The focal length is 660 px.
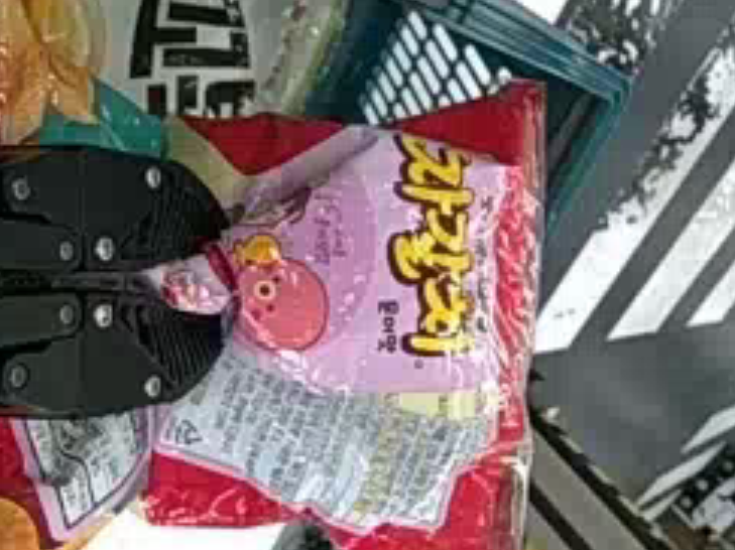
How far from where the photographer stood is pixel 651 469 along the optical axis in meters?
6.09

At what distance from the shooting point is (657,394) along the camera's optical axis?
4.37m

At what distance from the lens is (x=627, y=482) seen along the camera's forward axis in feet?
18.95

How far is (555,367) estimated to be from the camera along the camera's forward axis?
2.94 meters

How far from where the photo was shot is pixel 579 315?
8.935ft

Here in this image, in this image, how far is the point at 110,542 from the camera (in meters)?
0.55

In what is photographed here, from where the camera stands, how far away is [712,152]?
244.5cm

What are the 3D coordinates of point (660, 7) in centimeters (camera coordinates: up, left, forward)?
(73.4, -80.2, 171.4)

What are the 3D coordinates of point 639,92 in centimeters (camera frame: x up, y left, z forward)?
(55.7, -82.7, 191.5)

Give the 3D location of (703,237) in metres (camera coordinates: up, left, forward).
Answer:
(0.179, -1.586, 2.943)

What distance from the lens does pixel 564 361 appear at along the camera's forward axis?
2955 mm

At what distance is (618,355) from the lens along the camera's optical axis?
10.960 ft
